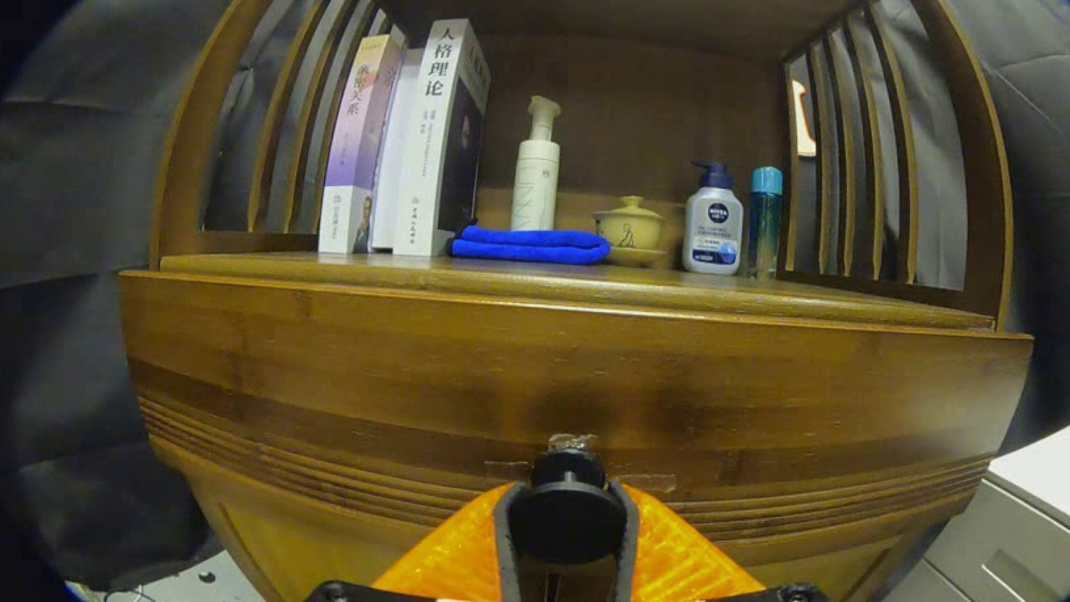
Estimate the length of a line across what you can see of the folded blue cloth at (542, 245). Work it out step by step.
True size: about 13.2 cm
Edge pixels: (453, 242), (610, 249)
Apparent size = sqrt((610 - 453)^2 + (249 - 242)^2) = 157 px
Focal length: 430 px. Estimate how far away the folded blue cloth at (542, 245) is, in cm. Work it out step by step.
Distance = focal length * true size / apparent size = 430 * 13.2 / 157 = 36.2 cm
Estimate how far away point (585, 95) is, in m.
0.480
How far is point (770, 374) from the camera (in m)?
0.179
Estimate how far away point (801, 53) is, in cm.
39.6
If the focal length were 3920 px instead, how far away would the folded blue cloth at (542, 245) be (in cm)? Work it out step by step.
Distance = focal length * true size / apparent size = 3920 * 13.2 / 157 = 329.6 cm
